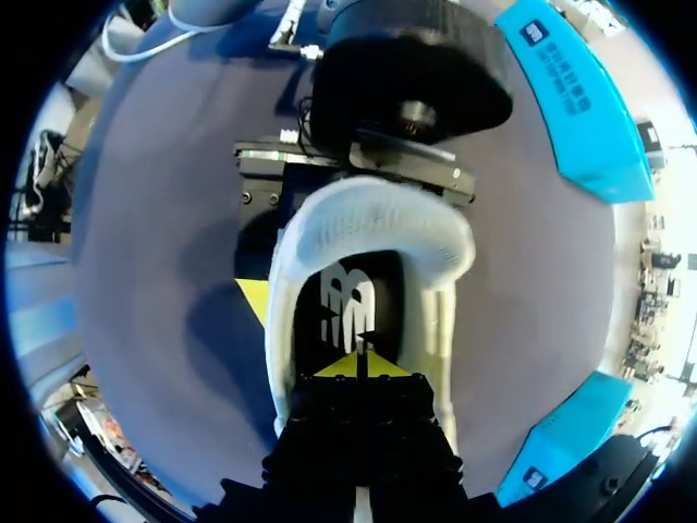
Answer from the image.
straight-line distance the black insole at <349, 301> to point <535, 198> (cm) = 23.9
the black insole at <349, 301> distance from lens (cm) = 11.9
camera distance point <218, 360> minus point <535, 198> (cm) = -5.6
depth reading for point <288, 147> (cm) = 9.6
